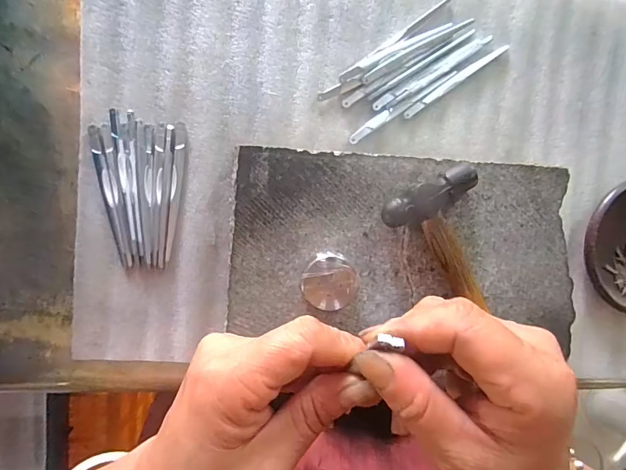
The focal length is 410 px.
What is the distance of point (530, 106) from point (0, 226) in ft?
1.371

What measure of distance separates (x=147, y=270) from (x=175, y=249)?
0.025 m

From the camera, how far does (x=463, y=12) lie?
31.9 centimetres

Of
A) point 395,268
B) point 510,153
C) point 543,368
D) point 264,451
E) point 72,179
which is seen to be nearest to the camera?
point 543,368

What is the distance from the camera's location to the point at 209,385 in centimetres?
16.3

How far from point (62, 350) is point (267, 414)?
0.698ft

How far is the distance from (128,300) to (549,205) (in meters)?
0.313

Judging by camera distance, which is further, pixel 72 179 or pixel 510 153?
pixel 510 153

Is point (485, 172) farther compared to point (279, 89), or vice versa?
point (279, 89)

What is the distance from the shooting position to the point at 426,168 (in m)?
0.268

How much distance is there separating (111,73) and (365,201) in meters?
0.203

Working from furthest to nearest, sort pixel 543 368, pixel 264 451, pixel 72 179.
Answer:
pixel 72 179, pixel 264 451, pixel 543 368

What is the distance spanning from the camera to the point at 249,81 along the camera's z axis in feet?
0.999

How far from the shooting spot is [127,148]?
0.969 feet

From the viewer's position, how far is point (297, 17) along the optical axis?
30.6cm

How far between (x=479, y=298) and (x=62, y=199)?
0.300 meters

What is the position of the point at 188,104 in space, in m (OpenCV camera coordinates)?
(-0.091, -0.095, 0.302)

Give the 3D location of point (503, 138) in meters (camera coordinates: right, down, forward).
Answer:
(0.158, -0.079, 0.330)

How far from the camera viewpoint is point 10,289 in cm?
30.2

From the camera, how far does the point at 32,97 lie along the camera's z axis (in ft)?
0.965

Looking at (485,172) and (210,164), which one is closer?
(485,172)

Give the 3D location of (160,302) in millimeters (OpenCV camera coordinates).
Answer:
(-115, 51, 312)

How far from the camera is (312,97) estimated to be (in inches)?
12.22
